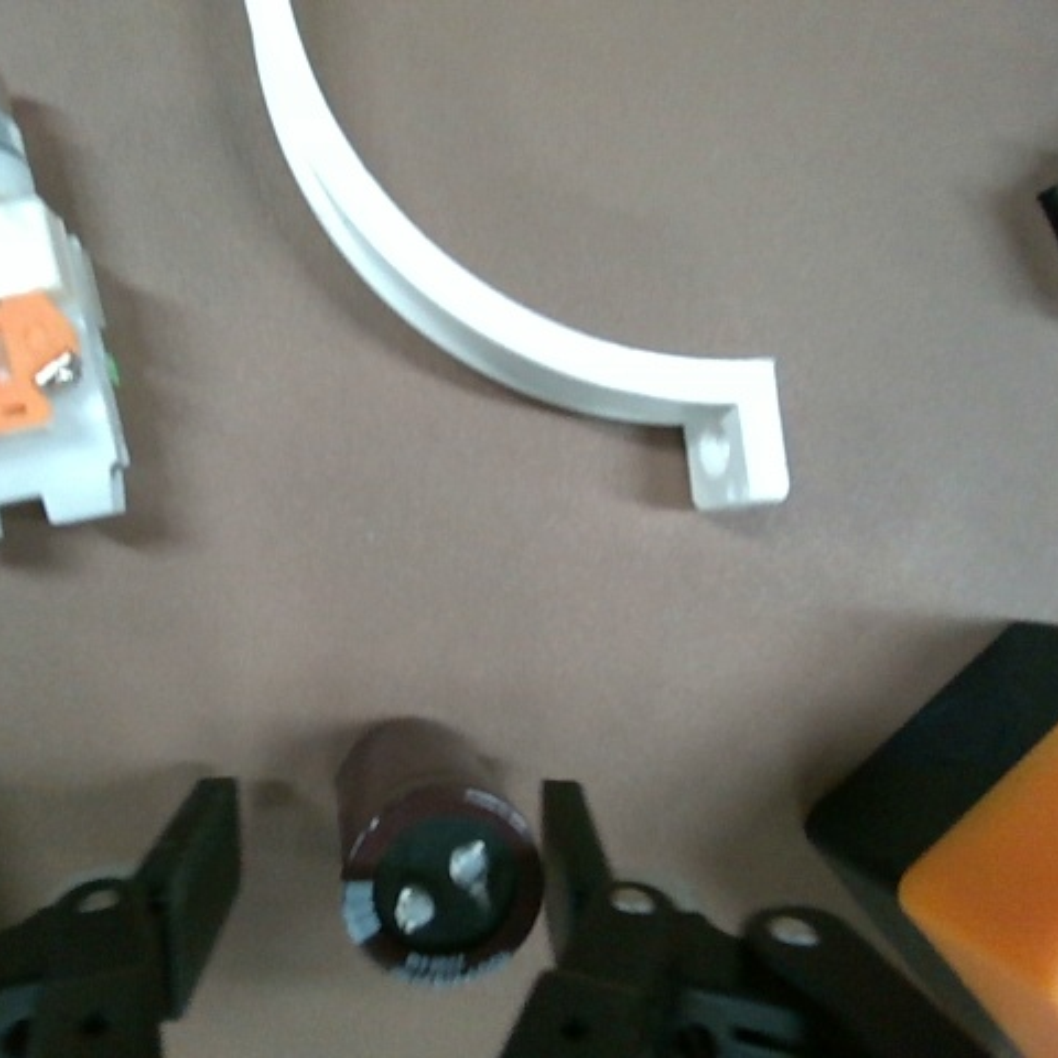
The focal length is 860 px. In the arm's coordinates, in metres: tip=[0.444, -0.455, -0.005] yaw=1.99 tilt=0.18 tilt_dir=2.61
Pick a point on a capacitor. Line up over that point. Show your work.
Capacitor: at (441, 865)
Where the gripper would land: (387, 861)
Gap right in the image: about 0.003 m
Gap up in the image: about 0.015 m
Image right, in the arm's axes = (cos(yaw), sin(yaw)) = (cos(1.99), sin(1.99)) = (-0.407, 0.913)
Image up, in the arm's axes = (-sin(yaw), cos(yaw)) = (-0.913, -0.407)
Move = gap right * image right + gap up * image up = 0.003 * (-0.407, 0.913) + 0.015 * (-0.913, -0.407) = (-0.015, -0.003) m
Goal = tip + move = (0.444, -0.455) + (-0.015, -0.003) = (0.429, -0.458) m
Distance to move = sqrt((-0.015)^2 + (-0.003)^2) = 0.015 m
Lined up to begin with (within 0.02 m)? 0.015 < 0.02, so yes
